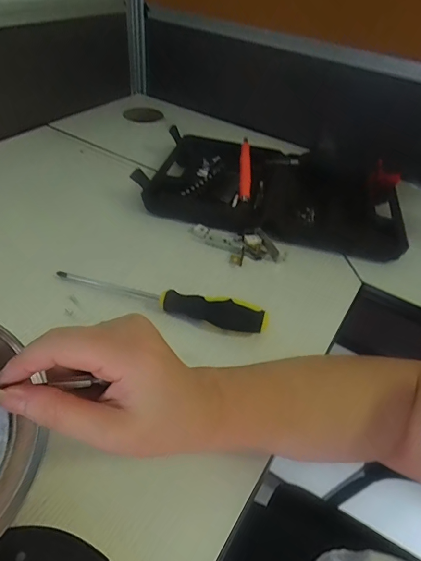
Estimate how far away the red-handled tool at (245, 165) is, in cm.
57.4
